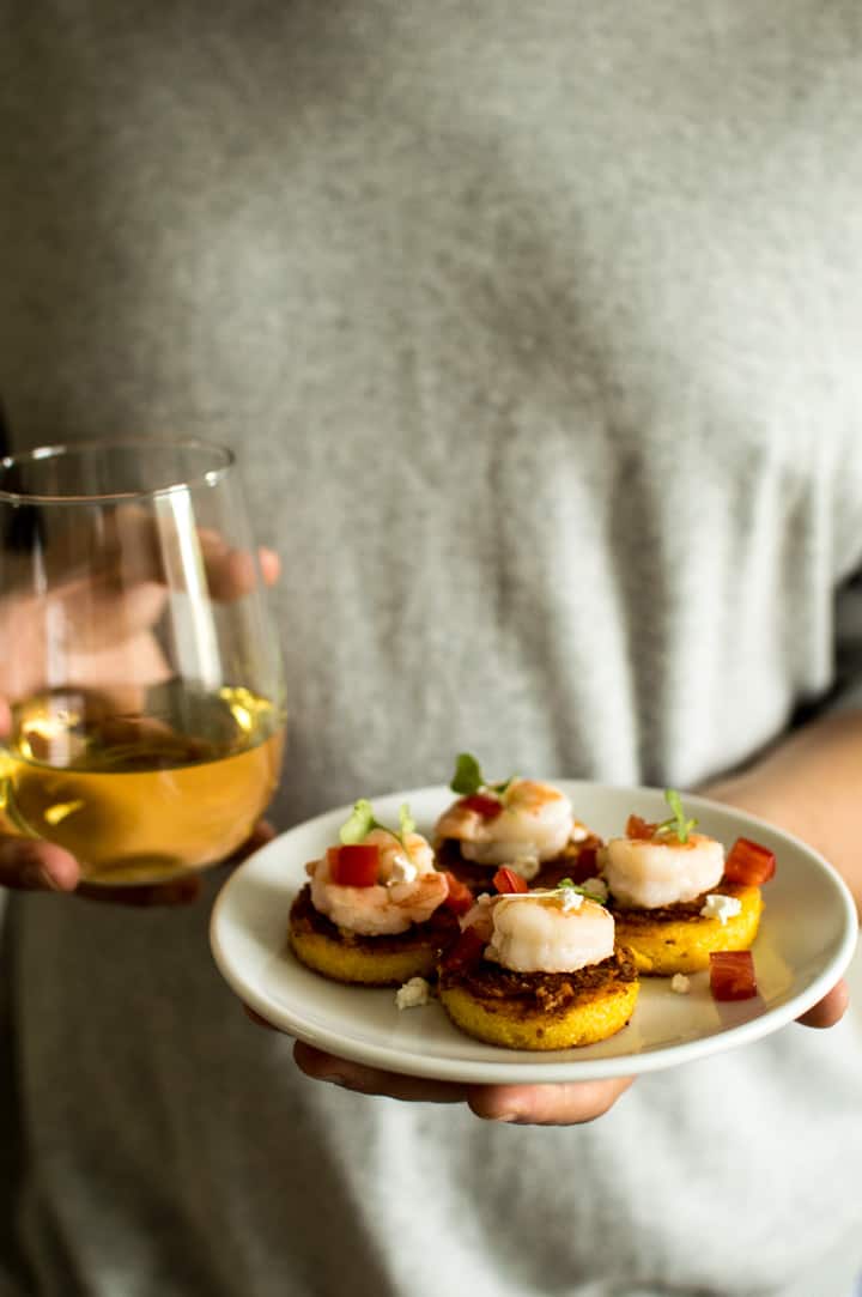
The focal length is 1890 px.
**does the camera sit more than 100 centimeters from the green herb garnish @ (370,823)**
no

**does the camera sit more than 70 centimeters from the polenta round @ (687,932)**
no

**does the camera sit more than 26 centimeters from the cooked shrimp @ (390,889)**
yes

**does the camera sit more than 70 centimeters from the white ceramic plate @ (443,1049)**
no

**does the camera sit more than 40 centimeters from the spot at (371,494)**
yes

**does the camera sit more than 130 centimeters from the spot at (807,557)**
no

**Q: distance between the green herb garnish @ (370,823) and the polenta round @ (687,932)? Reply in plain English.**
It comes to 10.1 centimeters.

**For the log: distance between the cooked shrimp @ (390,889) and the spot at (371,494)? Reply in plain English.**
Approximately 20.8 centimeters.

